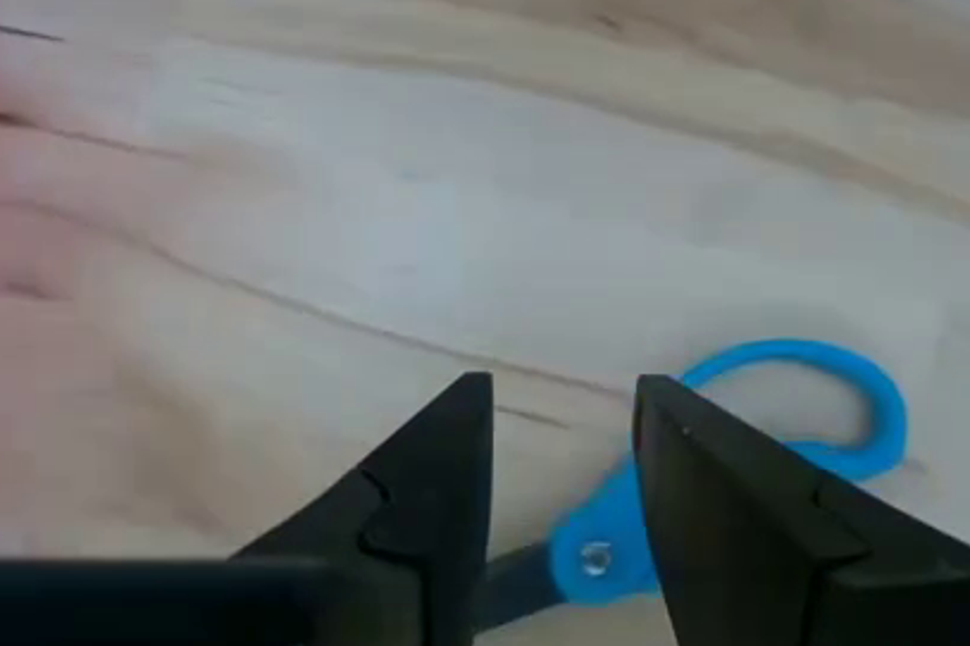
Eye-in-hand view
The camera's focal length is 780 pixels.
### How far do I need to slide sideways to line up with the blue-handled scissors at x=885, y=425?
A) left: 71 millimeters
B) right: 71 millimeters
B)

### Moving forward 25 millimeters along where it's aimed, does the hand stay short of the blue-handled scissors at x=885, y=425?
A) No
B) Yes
B)

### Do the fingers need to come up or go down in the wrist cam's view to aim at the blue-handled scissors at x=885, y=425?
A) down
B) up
A)

